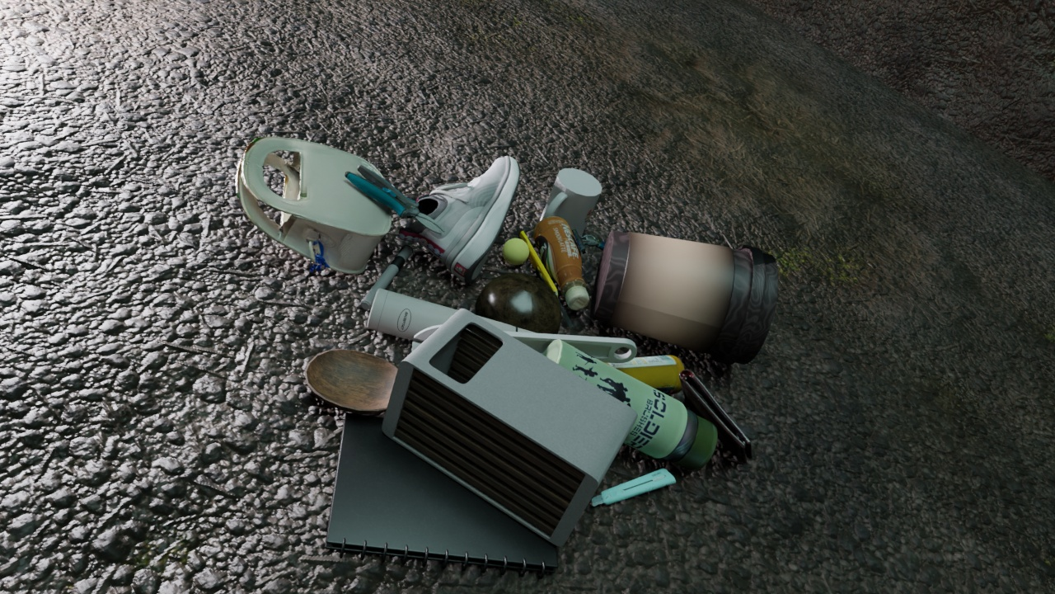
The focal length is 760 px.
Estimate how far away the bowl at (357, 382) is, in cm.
85.4
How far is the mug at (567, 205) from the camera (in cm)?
121.4
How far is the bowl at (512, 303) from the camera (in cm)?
103.4
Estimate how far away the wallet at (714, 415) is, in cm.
95.9
